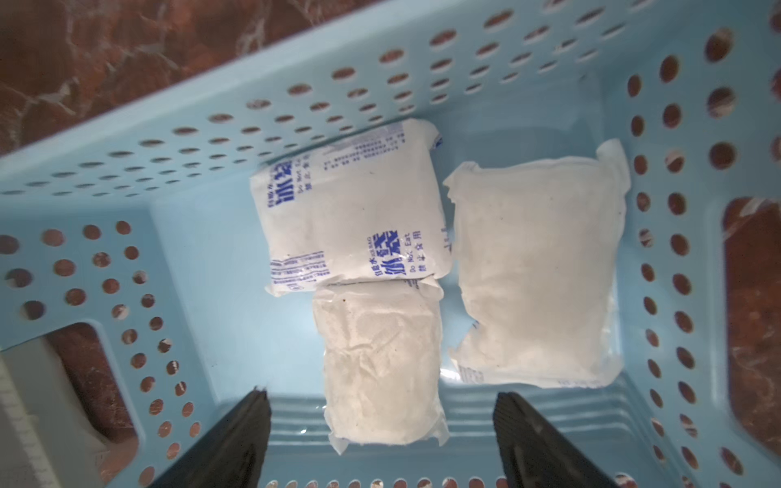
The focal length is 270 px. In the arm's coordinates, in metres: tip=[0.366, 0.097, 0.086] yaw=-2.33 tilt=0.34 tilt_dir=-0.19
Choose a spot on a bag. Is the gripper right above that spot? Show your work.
Bag: pixel (541, 214)
Where the gripper would land: (397, 347)
Error right in the picture: about 0.059 m
Error up in the picture: about 0.059 m
Picture right, in the arm's axes = (cos(yaw), sin(yaw)) = (cos(-2.33), sin(-2.33)) = (-0.688, -0.725)
Picture up, in the arm's axes = (-sin(yaw), cos(yaw)) = (0.725, -0.688)
Move = error right * picture right + error up * picture up = 0.059 * (-0.688, -0.725) + 0.059 * (0.725, -0.688) = (0.002, -0.083) m
New position = tip + move = (0.366, 0.097) + (0.002, -0.083) = (0.368, 0.014) m
Length of the move = sqrt(0.002^2 + (-0.083)^2) = 0.083 m
Lined up (within 0.02 m)? 0.083 >= 0.02, so no
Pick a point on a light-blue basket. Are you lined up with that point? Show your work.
Light-blue basket: pixel (516, 73)
Where the gripper would land: (397, 347)
Error right in the picture: about 0.046 m
Error up in the picture: about 0.111 m
Picture right, in the arm's axes = (cos(yaw), sin(yaw)) = (cos(-2.33), sin(-2.33)) = (-0.688, -0.725)
Picture up, in the arm's axes = (-sin(yaw), cos(yaw)) = (0.725, -0.688)
Move = error right * picture right + error up * picture up = 0.046 * (-0.688, -0.725) + 0.111 * (0.725, -0.688) = (0.049, -0.110) m
New position = tip + move = (0.366, 0.097) + (0.049, -0.110) = (0.415, -0.013) m
Length of the move = sqrt(0.049^2 + (-0.110)^2) = 0.120 m
Lined up (within 0.02 m)? 0.120 >= 0.02, so no
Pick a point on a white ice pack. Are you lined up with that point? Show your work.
White ice pack: pixel (348, 204)
Where the gripper would land: (397, 347)
Error right in the picture: about -0.025 m
Error up in the picture: about 0.062 m
Picture right, in the arm's axes = (cos(yaw), sin(yaw)) = (cos(-2.33), sin(-2.33)) = (-0.688, -0.725)
Picture up, in the arm's axes = (-sin(yaw), cos(yaw)) = (0.725, -0.688)
Move = error right * picture right + error up * picture up = -0.025 * (-0.688, -0.725) + 0.062 * (0.725, -0.688) = (0.062, -0.025) m
New position = tip + move = (0.366, 0.097) + (0.062, -0.025) = (0.428, 0.072) m
Length of the move = sqrt(0.062^2 + (-0.025)^2) = 0.067 m
Lined up (within 0.02 m)? 0.067 >= 0.02, so no
